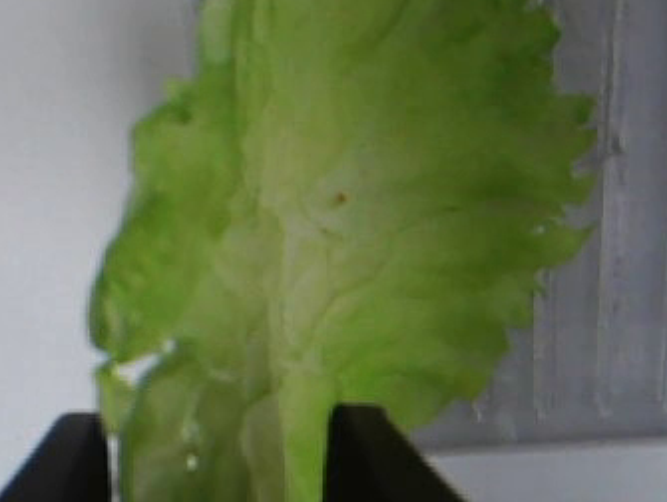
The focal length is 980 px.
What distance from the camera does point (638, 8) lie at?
0.16 metres

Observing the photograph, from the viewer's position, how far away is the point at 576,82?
0.17m

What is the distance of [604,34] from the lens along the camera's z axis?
0.540ft

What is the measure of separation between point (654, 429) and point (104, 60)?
0.12 m

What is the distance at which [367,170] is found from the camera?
145 millimetres

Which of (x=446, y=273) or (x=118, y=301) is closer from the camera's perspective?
(x=118, y=301)

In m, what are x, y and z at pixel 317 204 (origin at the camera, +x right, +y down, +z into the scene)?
(-0.002, -0.007, 0.140)

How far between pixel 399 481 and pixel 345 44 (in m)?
0.06

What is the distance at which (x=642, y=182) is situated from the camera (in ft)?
0.58

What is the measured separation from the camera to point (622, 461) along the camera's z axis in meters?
0.20

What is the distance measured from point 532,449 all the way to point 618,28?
0.268 ft

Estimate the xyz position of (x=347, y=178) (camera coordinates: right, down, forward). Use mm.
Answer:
(2, -11, 143)

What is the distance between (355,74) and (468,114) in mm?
23

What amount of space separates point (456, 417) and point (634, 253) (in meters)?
0.04

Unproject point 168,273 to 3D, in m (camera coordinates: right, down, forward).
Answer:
(-0.015, 0.002, 0.089)

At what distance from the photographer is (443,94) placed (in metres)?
0.15

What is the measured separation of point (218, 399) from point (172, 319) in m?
0.01

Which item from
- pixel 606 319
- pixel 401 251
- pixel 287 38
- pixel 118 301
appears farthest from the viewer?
pixel 606 319

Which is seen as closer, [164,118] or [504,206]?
[164,118]

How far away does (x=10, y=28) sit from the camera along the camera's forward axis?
0.16 meters

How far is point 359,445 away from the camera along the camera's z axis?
11.1 cm

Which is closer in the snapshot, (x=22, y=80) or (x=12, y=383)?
(x=22, y=80)

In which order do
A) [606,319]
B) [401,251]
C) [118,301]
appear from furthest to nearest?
[606,319] → [401,251] → [118,301]
